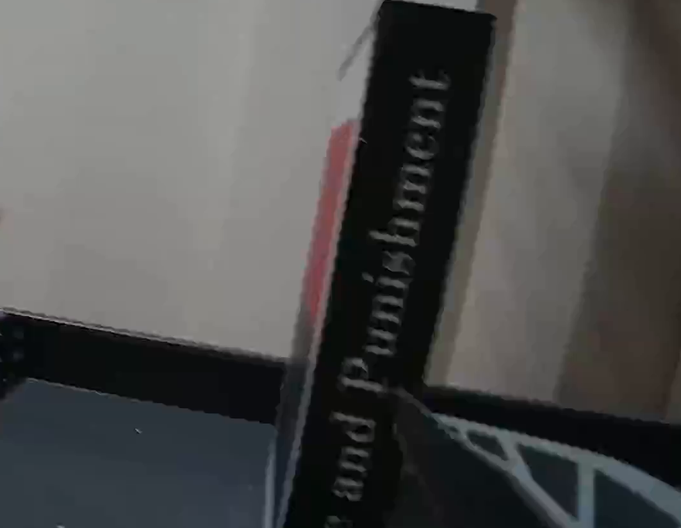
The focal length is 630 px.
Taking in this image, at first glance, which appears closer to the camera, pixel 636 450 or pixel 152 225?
pixel 636 450

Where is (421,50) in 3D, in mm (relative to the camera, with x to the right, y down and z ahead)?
(29, -72, 217)

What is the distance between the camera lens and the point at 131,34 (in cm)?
155.9

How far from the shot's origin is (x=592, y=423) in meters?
0.515

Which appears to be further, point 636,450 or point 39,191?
point 39,191

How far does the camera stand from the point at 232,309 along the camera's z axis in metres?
1.495

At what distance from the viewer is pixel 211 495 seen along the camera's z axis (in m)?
0.378

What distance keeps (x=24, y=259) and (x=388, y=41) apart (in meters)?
1.657

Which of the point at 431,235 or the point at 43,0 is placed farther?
the point at 43,0

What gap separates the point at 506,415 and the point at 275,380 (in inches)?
7.00

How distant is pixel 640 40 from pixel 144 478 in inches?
69.95

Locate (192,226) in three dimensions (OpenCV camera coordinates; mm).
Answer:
(-382, -98, 1643)

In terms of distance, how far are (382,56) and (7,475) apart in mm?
318

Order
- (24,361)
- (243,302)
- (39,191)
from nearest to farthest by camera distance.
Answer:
1. (24,361)
2. (243,302)
3. (39,191)

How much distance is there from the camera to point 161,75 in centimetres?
158.1

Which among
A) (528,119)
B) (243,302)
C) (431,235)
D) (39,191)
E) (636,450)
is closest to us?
(431,235)

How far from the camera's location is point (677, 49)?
172.3 cm

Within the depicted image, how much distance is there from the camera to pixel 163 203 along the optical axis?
1628 mm

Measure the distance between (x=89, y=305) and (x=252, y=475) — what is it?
1387mm

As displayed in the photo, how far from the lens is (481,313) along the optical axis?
5.774 ft

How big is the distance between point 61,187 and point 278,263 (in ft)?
2.152

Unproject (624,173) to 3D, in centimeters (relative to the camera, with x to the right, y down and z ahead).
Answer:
(75.8, -23.5, 175.0)

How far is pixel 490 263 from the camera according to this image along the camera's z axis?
174.4 centimetres
